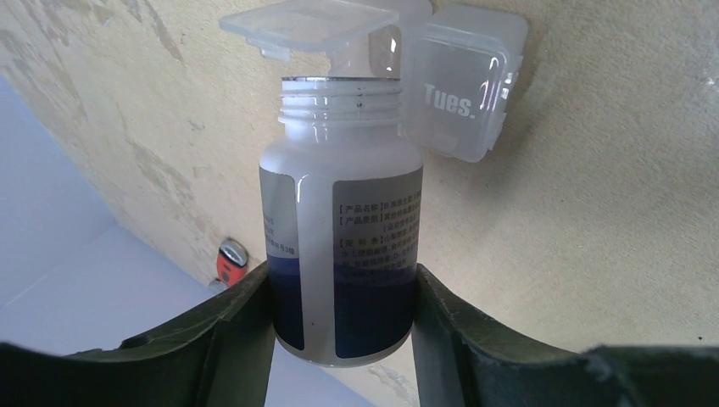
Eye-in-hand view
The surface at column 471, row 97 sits 4.4in from the camera.
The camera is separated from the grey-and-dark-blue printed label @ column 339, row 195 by 3.8in.
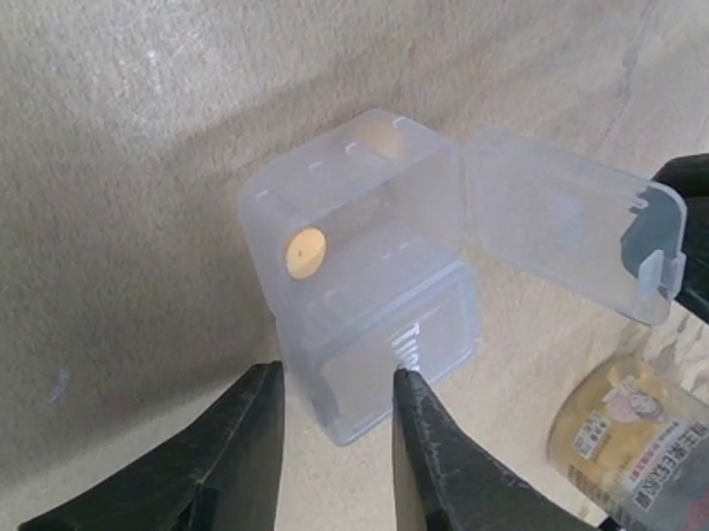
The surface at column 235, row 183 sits 5.2in from the camera.
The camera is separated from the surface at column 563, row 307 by 8.9in.
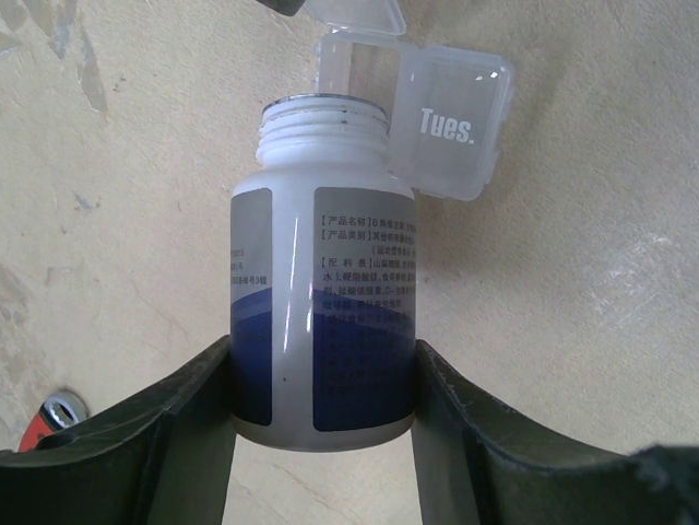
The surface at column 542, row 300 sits 6.6in from the camera.
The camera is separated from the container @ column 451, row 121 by 5.8in.
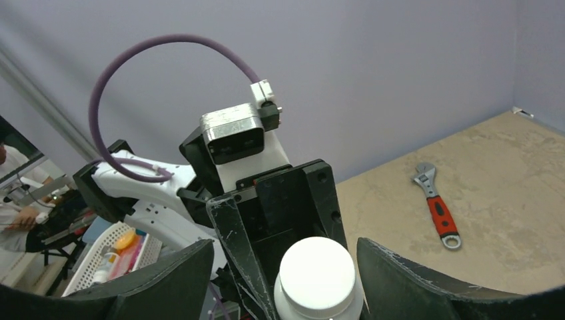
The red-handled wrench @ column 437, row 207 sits 24.1in from the camera.
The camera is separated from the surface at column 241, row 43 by 24.7in.
